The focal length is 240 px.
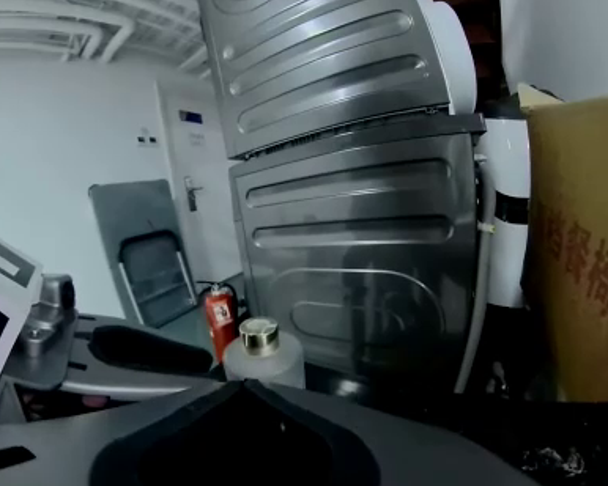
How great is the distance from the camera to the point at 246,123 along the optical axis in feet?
1.622

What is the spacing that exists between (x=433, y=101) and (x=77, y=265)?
6.016 ft

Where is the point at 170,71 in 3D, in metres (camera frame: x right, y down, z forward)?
(-1.186, -1.743, 1.838)

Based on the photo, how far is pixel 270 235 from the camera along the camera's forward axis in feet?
1.773

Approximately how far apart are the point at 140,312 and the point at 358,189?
5.275 ft

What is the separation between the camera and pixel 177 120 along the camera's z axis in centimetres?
192.1

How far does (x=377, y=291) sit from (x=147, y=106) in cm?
226.7

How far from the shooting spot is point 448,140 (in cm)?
36.5

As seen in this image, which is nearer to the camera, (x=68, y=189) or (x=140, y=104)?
(x=68, y=189)

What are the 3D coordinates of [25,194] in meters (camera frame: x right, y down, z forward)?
(-1.604, -0.357, 0.801)

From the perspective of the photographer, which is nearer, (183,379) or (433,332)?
(183,379)

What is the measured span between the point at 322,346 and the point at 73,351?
0.527m

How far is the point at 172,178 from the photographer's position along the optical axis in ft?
6.090

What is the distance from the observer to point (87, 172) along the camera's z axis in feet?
3.869

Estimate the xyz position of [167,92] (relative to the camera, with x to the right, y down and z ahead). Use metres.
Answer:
(-1.190, -1.481, 1.816)

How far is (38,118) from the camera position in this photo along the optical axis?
849 mm

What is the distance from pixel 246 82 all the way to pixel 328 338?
1.986ft

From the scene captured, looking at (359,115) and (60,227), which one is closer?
(359,115)

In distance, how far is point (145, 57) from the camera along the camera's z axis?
157.6 centimetres

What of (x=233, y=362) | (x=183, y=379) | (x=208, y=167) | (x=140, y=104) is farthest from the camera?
(x=208, y=167)

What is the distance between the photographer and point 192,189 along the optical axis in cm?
207.0

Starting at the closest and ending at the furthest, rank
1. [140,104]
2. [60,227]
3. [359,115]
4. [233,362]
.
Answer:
[233,362], [359,115], [60,227], [140,104]

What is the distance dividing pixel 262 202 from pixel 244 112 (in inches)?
8.14
